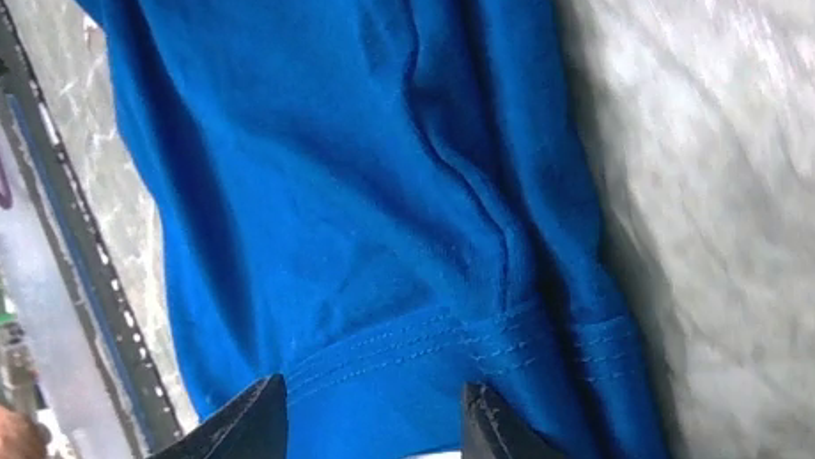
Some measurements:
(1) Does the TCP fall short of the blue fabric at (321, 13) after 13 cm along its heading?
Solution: no
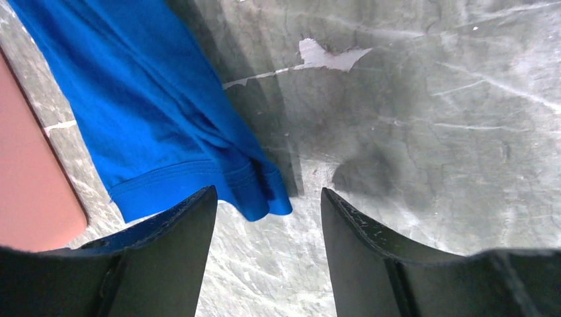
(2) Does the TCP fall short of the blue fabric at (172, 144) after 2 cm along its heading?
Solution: yes
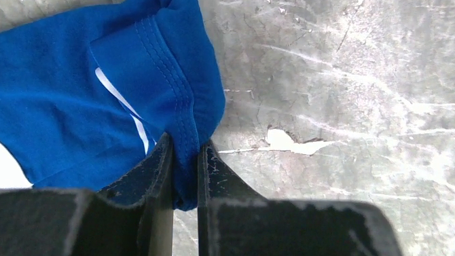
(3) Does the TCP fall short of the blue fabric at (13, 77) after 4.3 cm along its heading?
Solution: no
